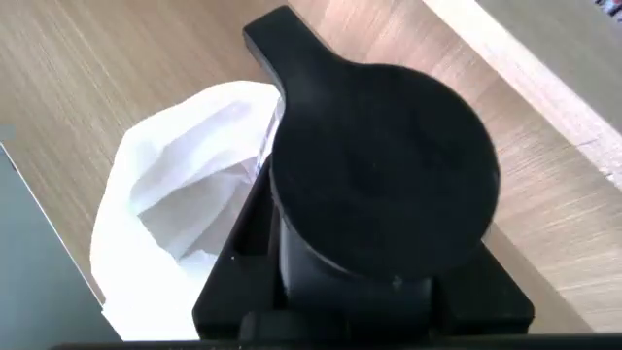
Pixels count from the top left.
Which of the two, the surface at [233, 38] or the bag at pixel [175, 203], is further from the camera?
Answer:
The surface at [233, 38].
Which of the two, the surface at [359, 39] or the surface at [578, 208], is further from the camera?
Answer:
The surface at [359, 39].
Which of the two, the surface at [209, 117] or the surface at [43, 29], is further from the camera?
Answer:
The surface at [43, 29].
